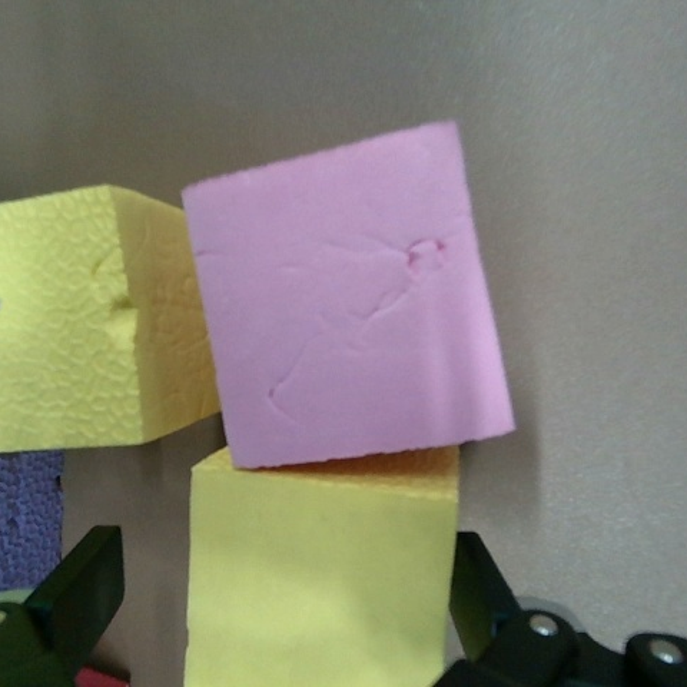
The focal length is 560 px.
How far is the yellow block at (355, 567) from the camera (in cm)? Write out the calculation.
Physical size ≈ 5.6 cm
Opposite edges: (189, 567), (452, 567)
Size in pixels = 452 − 189 = 263 px
Distance = focal length × physical size ÷ size in pixels = 560 × 5.6 ÷ 263 = 11.9 cm
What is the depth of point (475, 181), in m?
0.16
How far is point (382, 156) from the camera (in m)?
0.11
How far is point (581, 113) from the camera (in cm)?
15.5
